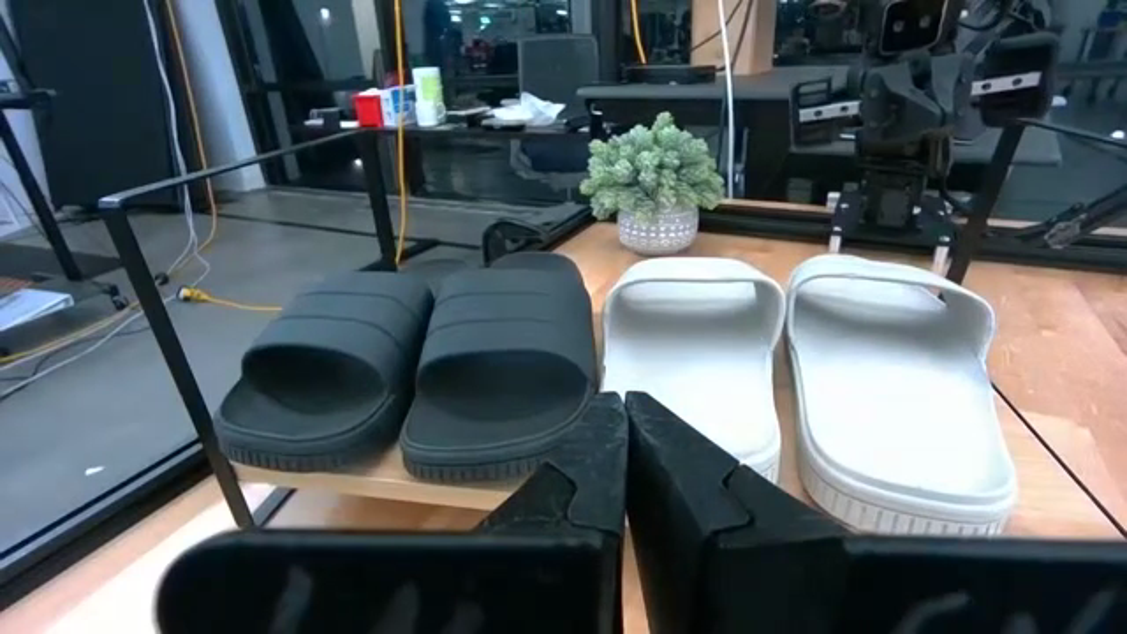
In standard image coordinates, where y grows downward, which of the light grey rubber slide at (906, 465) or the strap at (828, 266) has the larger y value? the light grey rubber slide
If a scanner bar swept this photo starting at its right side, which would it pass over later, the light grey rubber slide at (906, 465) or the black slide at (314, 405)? the black slide
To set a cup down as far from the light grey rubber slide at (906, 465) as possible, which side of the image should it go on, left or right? left
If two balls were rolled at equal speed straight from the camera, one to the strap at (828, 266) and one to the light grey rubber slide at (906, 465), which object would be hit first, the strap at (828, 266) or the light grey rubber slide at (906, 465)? the light grey rubber slide
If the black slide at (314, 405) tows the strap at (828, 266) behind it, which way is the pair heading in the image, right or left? left
